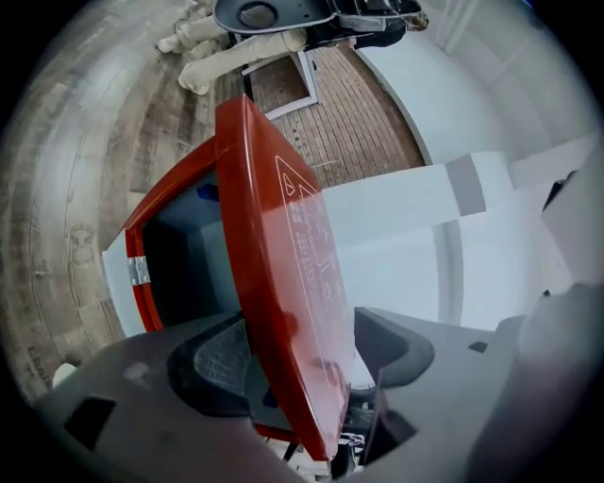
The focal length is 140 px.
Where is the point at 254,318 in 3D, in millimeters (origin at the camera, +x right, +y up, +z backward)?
(-29, -45, -73)

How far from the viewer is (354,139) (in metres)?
1.023

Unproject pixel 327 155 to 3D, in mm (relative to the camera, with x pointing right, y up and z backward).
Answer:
(181, 716, -1083)

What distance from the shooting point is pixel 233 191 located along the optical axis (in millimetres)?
85

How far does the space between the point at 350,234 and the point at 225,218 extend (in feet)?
2.925

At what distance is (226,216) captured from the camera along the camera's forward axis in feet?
0.272

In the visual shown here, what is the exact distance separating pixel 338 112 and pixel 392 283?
61.40 inches

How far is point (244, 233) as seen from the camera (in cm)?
7.1

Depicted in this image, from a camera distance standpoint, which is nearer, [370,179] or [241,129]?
[241,129]

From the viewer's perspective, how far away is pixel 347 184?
888 millimetres

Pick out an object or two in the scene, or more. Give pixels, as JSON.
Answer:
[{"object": "metal hinge", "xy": [138, 271]}]

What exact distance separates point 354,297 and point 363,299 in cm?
8.1

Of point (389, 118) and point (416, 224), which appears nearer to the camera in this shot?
point (416, 224)

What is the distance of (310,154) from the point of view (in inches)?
43.66

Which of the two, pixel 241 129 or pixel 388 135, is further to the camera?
pixel 388 135

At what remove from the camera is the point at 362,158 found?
102.6 centimetres

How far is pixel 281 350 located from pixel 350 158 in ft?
4.200

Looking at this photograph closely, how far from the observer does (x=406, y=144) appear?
931 millimetres
